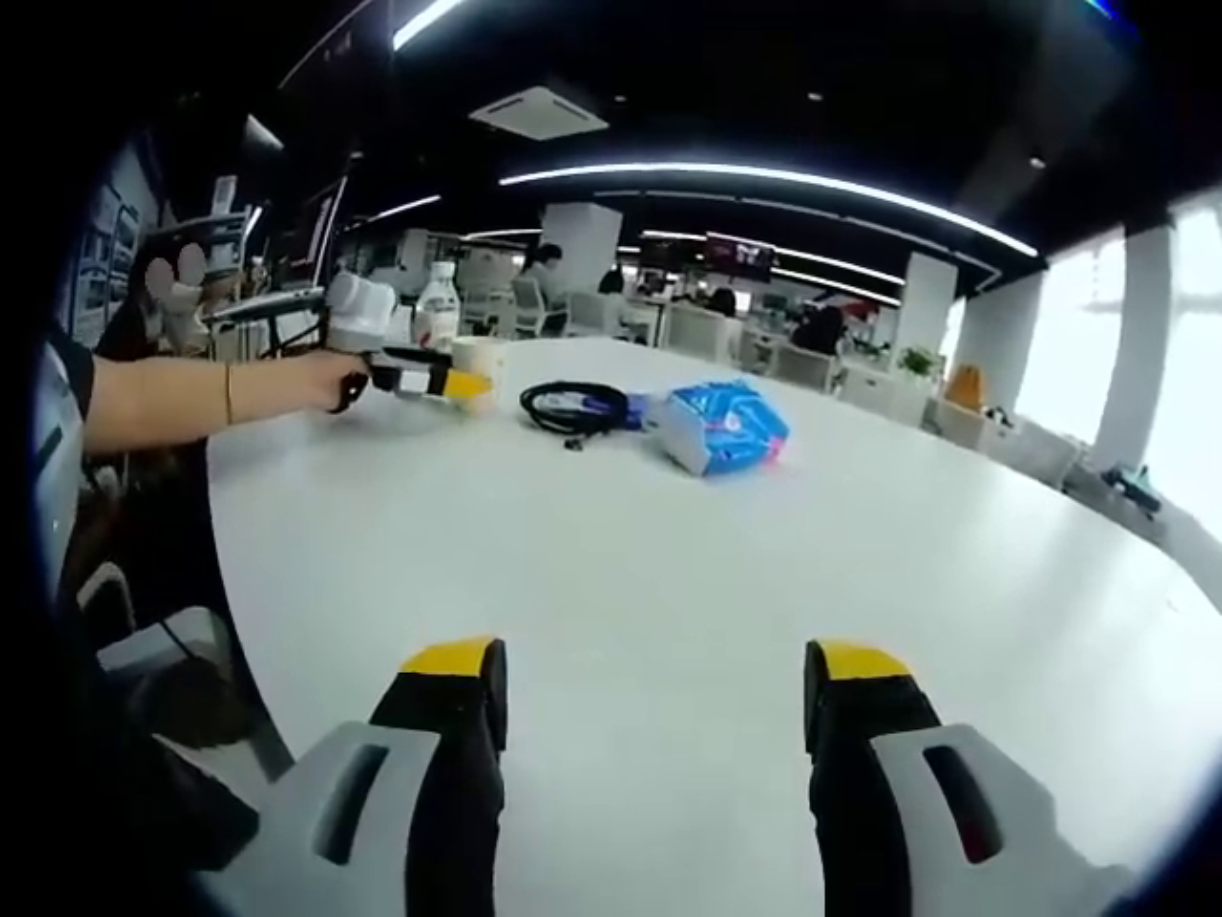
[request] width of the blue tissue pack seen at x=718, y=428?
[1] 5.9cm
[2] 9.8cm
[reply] [2] 9.8cm
